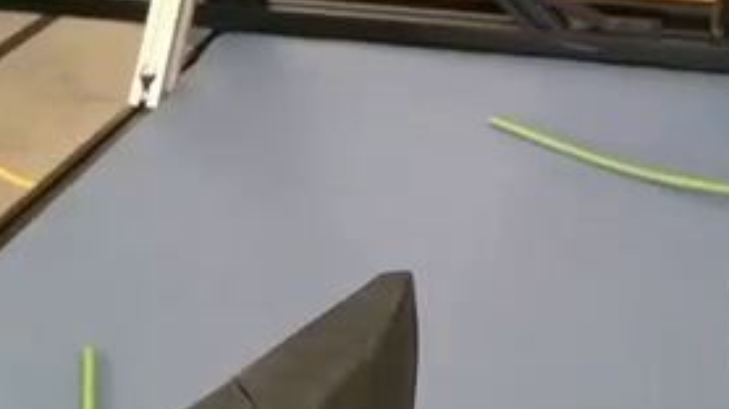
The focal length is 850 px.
Between point [481, 6] and point [604, 336], which is further from where the shot was taken? Reply in plain English.
=> Checking point [604, 336] against point [481, 6], the farther from the camera turns out to be point [481, 6].
From the camera's point of view, how much farther is point [59, 242] than point [389, 391]? Roughly is fine. Reply in plain English.
=> Compared with point [389, 391], point [59, 242] is farther from the lens by 0.35 m.
Verify: point [182, 48] has smaller depth from the camera than point [232, 339]. True or false?
=> false
How far does point [633, 276] lie from the point of view of this shot? Roughly is fine. Reply in plain English.
=> The camera depth at point [633, 276] is 0.37 m.
